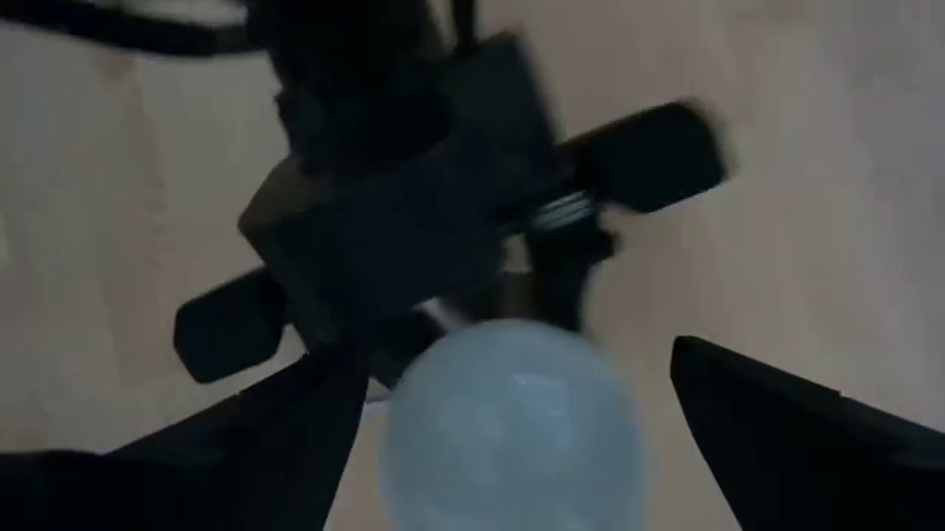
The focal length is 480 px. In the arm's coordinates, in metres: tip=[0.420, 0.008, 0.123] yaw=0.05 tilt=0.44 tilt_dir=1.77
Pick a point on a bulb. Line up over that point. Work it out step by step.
Bulb: pixel (510, 457)
Spot straight below the gripper: (517, 325)
Offset right in the picture ≈ -0.003 m
Offset up in the picture ≈ -0.025 m
Picture right, in the arm's axes = (cos(yaw), sin(yaw)) = (cos(0.05), sin(0.05)) = (0.999, 0.050)
Picture up, in the arm's axes = (-sin(yaw), cos(yaw)) = (-0.050, 0.999)
Move = offset right × picture right + offset up × picture up = -0.003 × (0.999, 0.050) + (-0.025) × (-0.050, 0.999) = (-0.002, -0.025) m
Goal = tip + move = (0.420, 0.008) + (-0.002, -0.025) = (0.418, -0.017) m
Distance to move = √((-0.002)² + (-0.025)²) = 0.025 m
Lined up already (within 0.02 m)? 0.025 ≥ 0.02, so no
